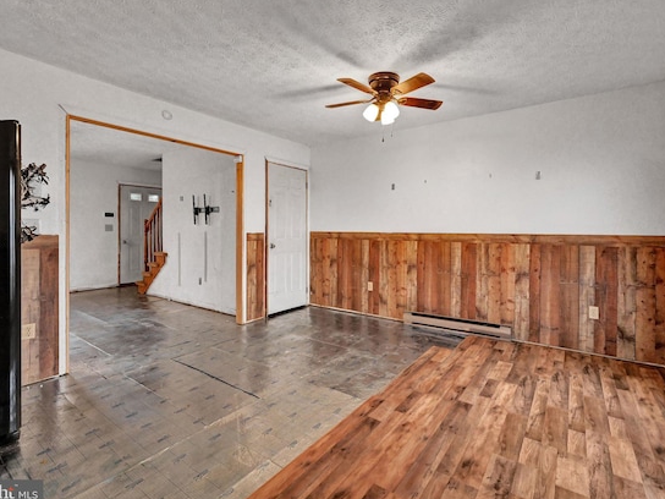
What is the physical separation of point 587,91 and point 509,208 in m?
1.33

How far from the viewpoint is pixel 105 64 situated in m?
2.96

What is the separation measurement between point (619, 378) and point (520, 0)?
2.99 metres

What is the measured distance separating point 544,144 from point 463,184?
36.7 inches

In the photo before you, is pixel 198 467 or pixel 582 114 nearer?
pixel 198 467

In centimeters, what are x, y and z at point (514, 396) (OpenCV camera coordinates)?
(136, 110, 257)

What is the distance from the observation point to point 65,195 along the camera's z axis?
10.4 ft

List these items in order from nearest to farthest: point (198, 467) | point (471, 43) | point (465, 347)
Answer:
point (198, 467) < point (471, 43) < point (465, 347)

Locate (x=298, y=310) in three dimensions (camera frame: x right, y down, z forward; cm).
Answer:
(-51, 94, 548)

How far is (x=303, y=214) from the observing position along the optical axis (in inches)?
223

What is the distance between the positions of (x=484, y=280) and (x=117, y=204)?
294 inches

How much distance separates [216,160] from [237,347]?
308 cm

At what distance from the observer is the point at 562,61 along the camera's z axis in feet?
9.01

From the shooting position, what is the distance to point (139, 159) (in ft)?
23.3

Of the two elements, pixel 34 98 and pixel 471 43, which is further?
pixel 34 98

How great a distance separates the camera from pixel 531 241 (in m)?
3.77

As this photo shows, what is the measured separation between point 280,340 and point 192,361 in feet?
3.12

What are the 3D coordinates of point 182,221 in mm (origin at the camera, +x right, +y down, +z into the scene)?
(-2567, -475, 6188)

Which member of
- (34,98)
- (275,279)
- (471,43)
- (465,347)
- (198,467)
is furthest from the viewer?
(275,279)

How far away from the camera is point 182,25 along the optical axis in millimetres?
2389

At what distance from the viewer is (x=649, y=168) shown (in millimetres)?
3126

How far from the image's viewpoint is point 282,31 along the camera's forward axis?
241 cm

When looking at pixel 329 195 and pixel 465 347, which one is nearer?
pixel 465 347
